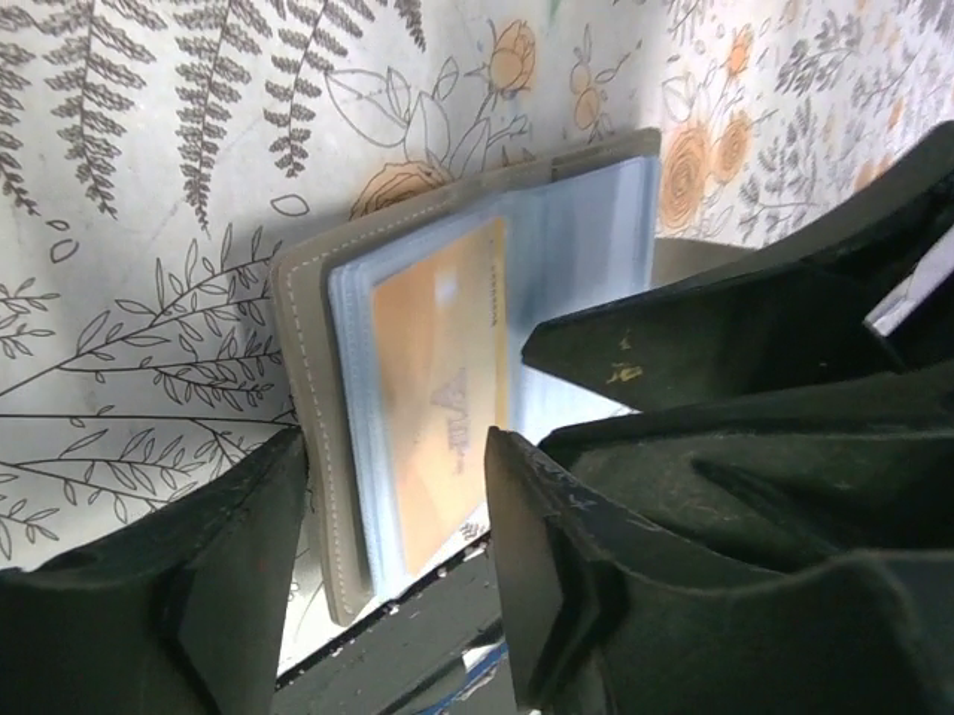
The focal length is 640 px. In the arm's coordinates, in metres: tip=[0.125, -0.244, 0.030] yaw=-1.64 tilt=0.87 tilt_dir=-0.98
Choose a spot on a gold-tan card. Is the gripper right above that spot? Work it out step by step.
Gold-tan card: at (438, 306)
Where the gripper would land: (381, 435)
Error right in the image ≈ 0.020 m
Error up in the image ≈ 0.027 m
Image right, in the arm's axes = (cos(yaw), sin(yaw)) = (cos(-1.64), sin(-1.64)) = (-0.069, -0.998)
Image up, in the arm's axes = (-sin(yaw), cos(yaw)) = (0.998, -0.069)
Move = error right × image right + error up × image up = 0.020 × (-0.069, -0.998) + 0.027 × (0.998, -0.069) = (0.026, -0.022) m
New position = tip + move = (0.125, -0.244) + (0.026, -0.022) = (0.151, -0.266) m
Distance to move = √(0.026² + (-0.022)²) = 0.034 m
Lined up (within 0.02 m)? 0.034 ≥ 0.02, so no
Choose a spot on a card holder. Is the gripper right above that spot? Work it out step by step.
Card holder: at (583, 212)
Where the gripper would land: (381, 435)
Error right in the image ≈ 0.085 m
Error up in the image ≈ 0.043 m
Image right, in the arm's axes = (cos(yaw), sin(yaw)) = (cos(-1.64), sin(-1.64)) = (-0.069, -0.998)
Image up, in the arm's axes = (-sin(yaw), cos(yaw)) = (0.998, -0.069)
Move = error right × image right + error up × image up = 0.085 × (-0.069, -0.998) + 0.043 × (0.998, -0.069) = (0.037, -0.088) m
New position = tip + move = (0.125, -0.244) + (0.037, -0.088) = (0.162, -0.332) m
Distance to move = √(0.037² + (-0.088)²) = 0.095 m
Lined up (within 0.02 m)? 0.095 ≥ 0.02, so no
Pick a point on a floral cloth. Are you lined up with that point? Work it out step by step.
Floral cloth: at (55, 160)
Where the gripper would land: (381, 435)
Error right in the image ≈ -0.056 m
Error up in the image ≈ 0.064 m
Image right, in the arm's axes = (cos(yaw), sin(yaw)) = (cos(-1.64), sin(-1.64)) = (-0.069, -0.998)
Image up, in the arm's axes = (-sin(yaw), cos(yaw)) = (0.998, -0.069)
Move = error right × image right + error up × image up = -0.056 × (-0.069, -0.998) + 0.064 × (0.998, -0.069) = (0.068, 0.051) m
New position = tip + move = (0.125, -0.244) + (0.068, 0.051) = (0.193, -0.193) m
Distance to move = √(0.068² + 0.051²) = 0.085 m
Lined up (within 0.02 m)? 0.085 ≥ 0.02, so no
